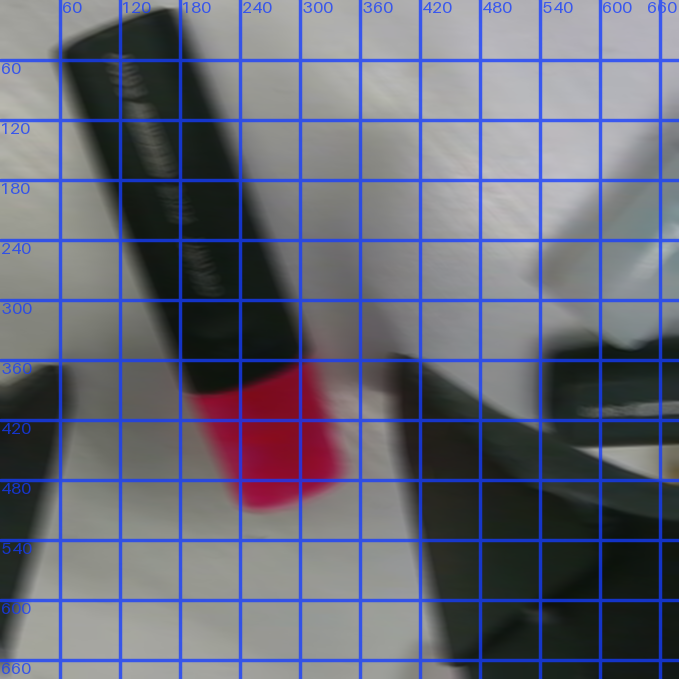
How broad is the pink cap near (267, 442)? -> 26 mm
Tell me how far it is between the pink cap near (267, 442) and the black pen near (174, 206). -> 54 mm
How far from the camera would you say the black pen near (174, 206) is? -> 123 mm
